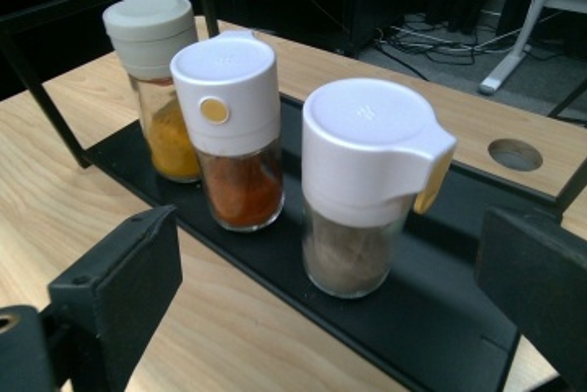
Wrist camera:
Would the white-capped jar @ (379, 146) make it through a 10 cm-wide passage?
Answer:
yes
Which of the two, the white-capped jar @ (379, 146) or the smooth white lid @ (150, 25), is further from the camera? Reply in plain English.
Answer:
The smooth white lid is the farther one.
